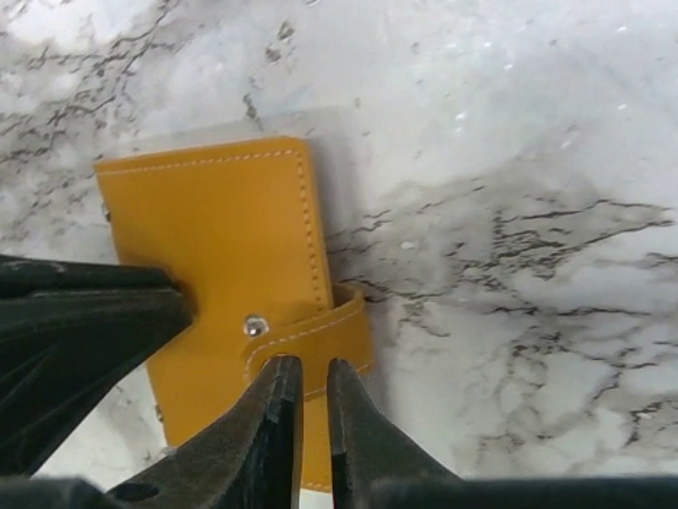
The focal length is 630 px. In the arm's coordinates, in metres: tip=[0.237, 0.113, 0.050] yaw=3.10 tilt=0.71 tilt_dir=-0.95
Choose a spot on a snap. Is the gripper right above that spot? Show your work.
Snap: pixel (256, 326)
Where the gripper would land: (364, 330)
Gap right in the image ≈ -0.032 m
Gap up in the image ≈ -0.002 m
Image right, in the arm's axes = (cos(yaw), sin(yaw)) = (cos(3.10), sin(3.10)) = (-0.999, 0.042)
Image up, in the arm's axes = (-sin(yaw), cos(yaw)) = (-0.042, -0.999)
Move = gap right · image right + gap up · image up = -0.032 · (-0.999, 0.042) + (-0.002) · (-0.042, -0.999) = (0.032, 0.001) m
Target = tip + move = (0.237, 0.113) + (0.032, 0.001) = (0.269, 0.114) m
Length of the move = √(0.032² + 0.001²) = 0.032 m
Lined up (within 0.02 m)? 0.032 ≥ 0.02, so no
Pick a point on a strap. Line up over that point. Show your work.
Strap: pixel (333, 333)
Where the gripper would land: (364, 330)
Gap right in the image ≈ -0.005 m
Gap up in the image ≈ 0.001 m
Image right, in the arm's axes = (cos(yaw), sin(yaw)) = (cos(3.10), sin(3.10)) = (-0.999, 0.042)
Image up, in the arm's axes = (-sin(yaw), cos(yaw)) = (-0.042, -0.999)
Move = gap right · image right + gap up · image up = -0.005 · (-0.999, 0.042) + 0.001 · (-0.042, -0.999) = (0.005, -0.001) m
Target = tip + move = (0.237, 0.113) + (0.005, -0.001) = (0.242, 0.112) m
Length of the move = √(0.005² + (-0.001)²) = 0.005 m
Already lined up (within 0.02 m)? 0.005 < 0.02, so yes
